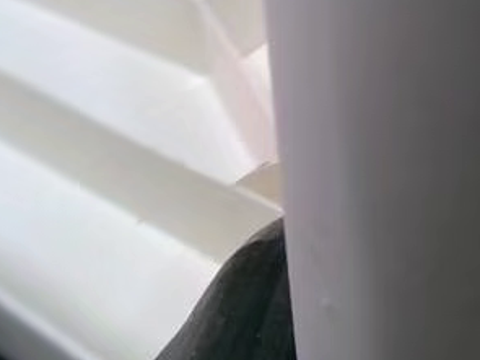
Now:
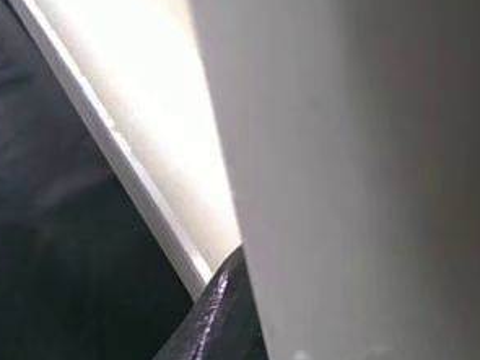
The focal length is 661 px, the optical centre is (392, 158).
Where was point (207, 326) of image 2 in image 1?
on the gripper
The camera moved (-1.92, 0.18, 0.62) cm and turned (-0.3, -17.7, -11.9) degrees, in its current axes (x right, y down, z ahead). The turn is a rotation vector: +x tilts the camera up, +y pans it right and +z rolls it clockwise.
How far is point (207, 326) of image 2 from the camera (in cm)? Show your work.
Same point in image 1: it moves with the camera, so can't triangulate
Estimated depth ≈ 6.5 cm
